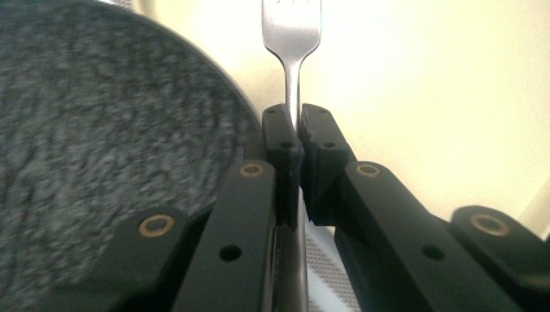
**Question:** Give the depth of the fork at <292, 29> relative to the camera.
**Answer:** 10.9 cm.

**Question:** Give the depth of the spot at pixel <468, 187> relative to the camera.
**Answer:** 17.6 cm.

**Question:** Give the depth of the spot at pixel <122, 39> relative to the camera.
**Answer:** 13.1 cm.

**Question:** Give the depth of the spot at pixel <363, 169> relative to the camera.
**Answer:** 8.1 cm.

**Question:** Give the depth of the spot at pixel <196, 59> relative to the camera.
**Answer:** 13.3 cm.

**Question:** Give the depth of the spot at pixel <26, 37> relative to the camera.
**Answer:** 12.2 cm.

